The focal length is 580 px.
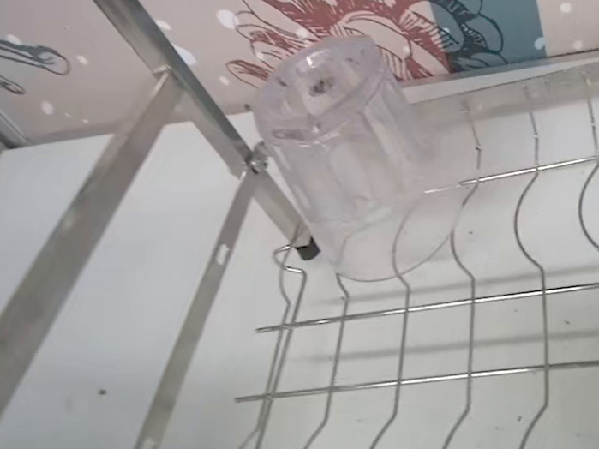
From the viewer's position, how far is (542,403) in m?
0.265

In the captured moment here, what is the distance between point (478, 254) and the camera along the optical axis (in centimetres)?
33.9

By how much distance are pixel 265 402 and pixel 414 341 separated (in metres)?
0.093

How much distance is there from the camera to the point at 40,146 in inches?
28.34

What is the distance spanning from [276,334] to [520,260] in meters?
0.160

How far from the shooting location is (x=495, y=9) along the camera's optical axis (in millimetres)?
447

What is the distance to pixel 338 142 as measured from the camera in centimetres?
25.6

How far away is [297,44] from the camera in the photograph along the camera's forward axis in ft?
1.813

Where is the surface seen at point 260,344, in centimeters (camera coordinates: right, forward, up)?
(-2.0, 38.6, -7.1)

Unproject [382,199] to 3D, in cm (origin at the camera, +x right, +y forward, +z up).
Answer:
(4.1, 27.6, 1.1)

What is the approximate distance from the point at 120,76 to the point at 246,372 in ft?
1.295

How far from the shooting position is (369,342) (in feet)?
1.122

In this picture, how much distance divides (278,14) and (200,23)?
0.081m

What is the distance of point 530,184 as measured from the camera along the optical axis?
0.351 metres

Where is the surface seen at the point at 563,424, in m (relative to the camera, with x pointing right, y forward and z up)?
(0.125, 0.253, -0.090)

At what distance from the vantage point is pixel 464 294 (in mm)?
327
